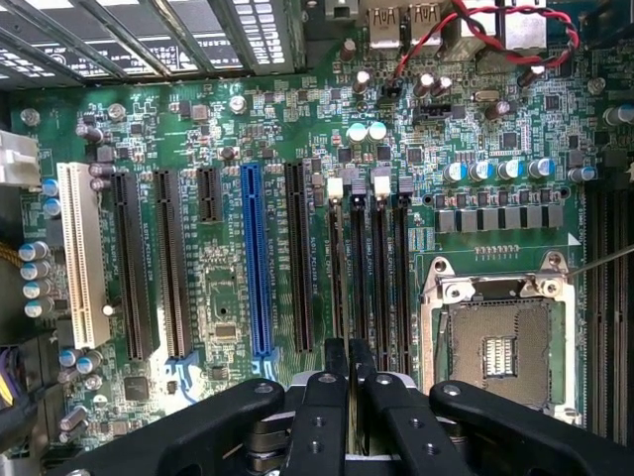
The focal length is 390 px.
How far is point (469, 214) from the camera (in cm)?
18.4
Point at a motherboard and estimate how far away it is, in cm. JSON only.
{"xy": [228, 223], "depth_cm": 19.1}
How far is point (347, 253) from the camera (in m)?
0.189
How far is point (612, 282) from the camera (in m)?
0.190
